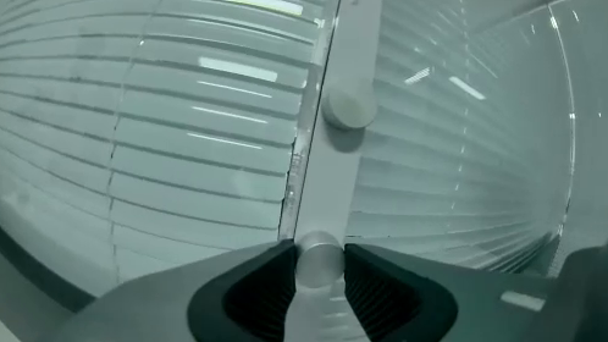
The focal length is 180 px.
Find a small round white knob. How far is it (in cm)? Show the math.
Position in the image: (349, 108)
Edges: (322, 105), (376, 105)
Apparent span = 376 − 322 = 54 px
Physical span ≈ 3.1 cm
Distance from the camera = focal length × physical span ÷ apparent span = 180 × 3.1 ÷ 54 = 10.3 cm
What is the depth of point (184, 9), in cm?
10.3
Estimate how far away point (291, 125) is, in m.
0.130
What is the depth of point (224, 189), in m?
0.119
